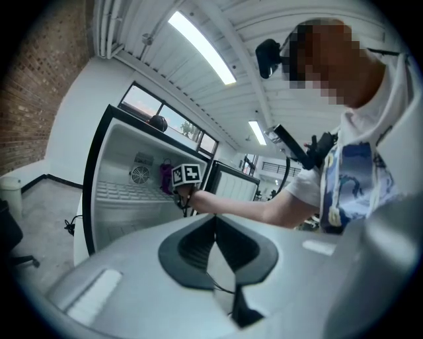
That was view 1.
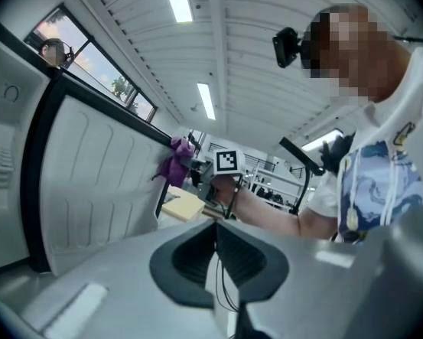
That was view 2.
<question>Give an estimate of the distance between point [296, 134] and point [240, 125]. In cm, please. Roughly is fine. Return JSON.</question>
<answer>{"result_cm": 152}</answer>
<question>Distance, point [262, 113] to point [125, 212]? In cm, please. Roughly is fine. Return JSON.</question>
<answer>{"result_cm": 275}</answer>
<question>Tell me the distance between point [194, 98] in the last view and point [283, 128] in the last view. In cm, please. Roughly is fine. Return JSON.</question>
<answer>{"result_cm": 235}</answer>
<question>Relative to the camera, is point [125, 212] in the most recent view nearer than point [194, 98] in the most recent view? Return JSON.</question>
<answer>{"result": true}</answer>
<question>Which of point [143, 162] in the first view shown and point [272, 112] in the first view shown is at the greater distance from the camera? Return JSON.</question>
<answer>{"result": "point [272, 112] in the first view shown"}</answer>
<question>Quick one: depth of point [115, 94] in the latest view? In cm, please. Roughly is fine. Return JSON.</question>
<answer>{"result_cm": 179}</answer>
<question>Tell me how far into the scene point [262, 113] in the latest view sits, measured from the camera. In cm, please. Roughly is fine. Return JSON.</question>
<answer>{"result_cm": 225}</answer>
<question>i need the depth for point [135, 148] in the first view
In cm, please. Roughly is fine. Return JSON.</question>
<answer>{"result_cm": 35}</answer>
